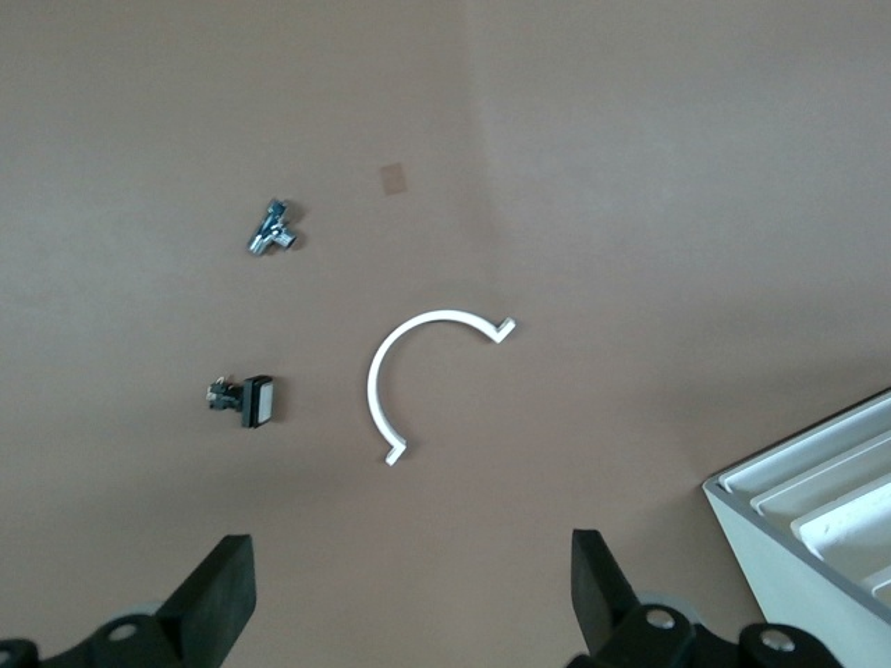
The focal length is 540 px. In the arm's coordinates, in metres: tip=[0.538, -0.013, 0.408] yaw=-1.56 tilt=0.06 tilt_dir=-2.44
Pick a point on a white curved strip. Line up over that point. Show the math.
White curved strip: pixel (499, 333)
Where the gripper would land: (426, 347)
Error right in the image ≈ 0.076 m
Error up in the image ≈ 0.015 m
Image right, in the arm's axes = (cos(yaw), sin(yaw)) = (cos(-1.56), sin(-1.56)) = (0.011, -1.000)
Image up, in the arm's axes = (-sin(yaw), cos(yaw)) = (1.000, 0.011)
Move = error right × image right + error up × image up = 0.076 × (0.011, -1.000) + 0.015 × (1.000, 0.011) = (0.016, -0.076) m
Target = tip + move = (0.538, -0.013) + (0.016, -0.076) = (0.554, -0.089) m
Length of the move = √(0.016² + (-0.076)²) = 0.078 m
Lined up already (within 0.02 m)? 0.078 ≥ 0.02, so no
